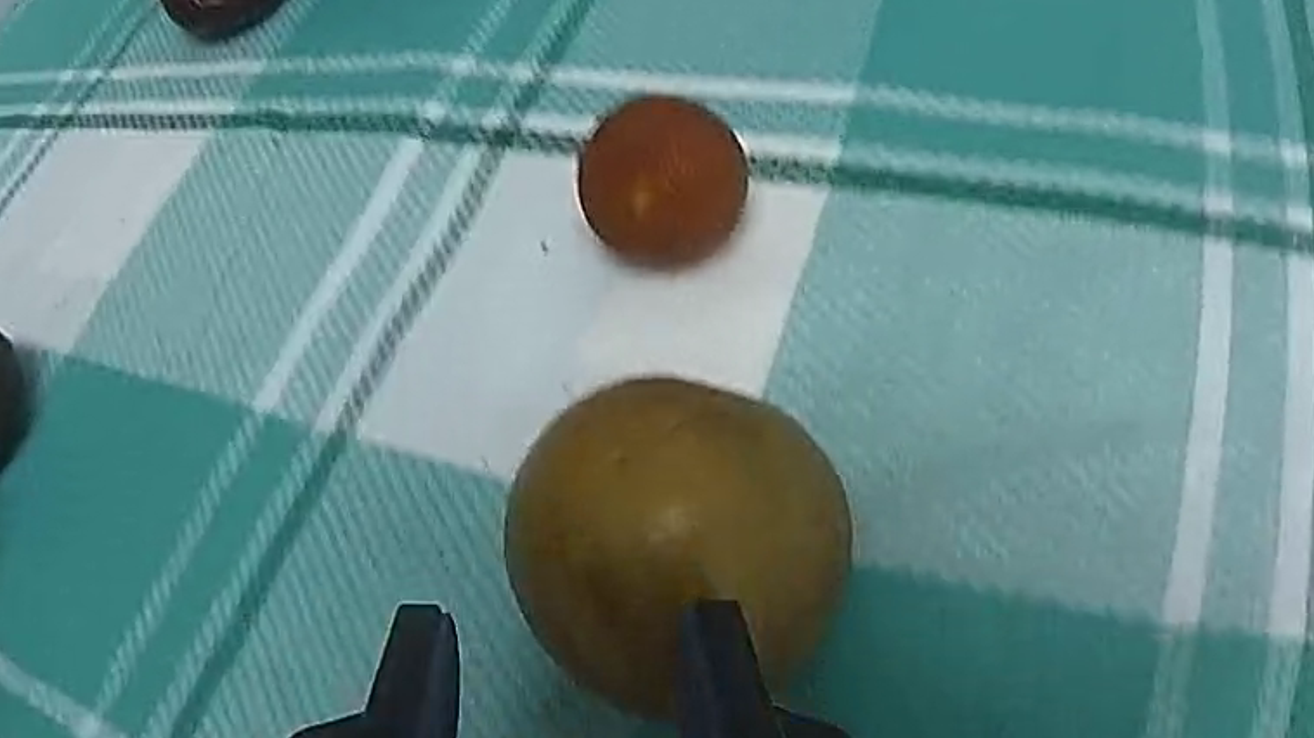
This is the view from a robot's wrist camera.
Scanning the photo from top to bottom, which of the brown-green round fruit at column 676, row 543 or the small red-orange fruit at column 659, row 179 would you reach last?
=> the brown-green round fruit
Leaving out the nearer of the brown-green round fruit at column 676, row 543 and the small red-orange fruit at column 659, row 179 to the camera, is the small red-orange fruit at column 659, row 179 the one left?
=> yes
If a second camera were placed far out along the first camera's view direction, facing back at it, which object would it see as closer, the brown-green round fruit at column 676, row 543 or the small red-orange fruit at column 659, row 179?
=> the small red-orange fruit
